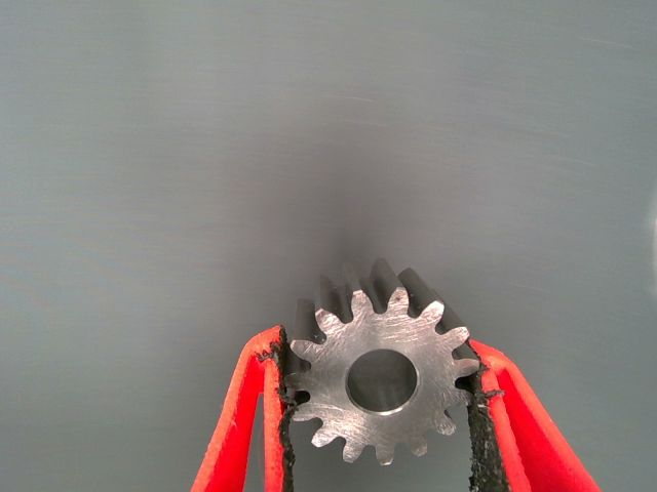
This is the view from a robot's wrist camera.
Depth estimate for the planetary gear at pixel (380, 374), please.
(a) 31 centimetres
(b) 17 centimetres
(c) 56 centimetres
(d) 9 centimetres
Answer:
d
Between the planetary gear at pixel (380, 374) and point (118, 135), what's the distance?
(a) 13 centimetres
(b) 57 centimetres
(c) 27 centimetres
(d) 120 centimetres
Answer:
a
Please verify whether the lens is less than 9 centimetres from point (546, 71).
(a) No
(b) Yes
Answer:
a
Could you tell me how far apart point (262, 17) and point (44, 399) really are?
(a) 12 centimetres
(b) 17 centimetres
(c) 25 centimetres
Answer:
b
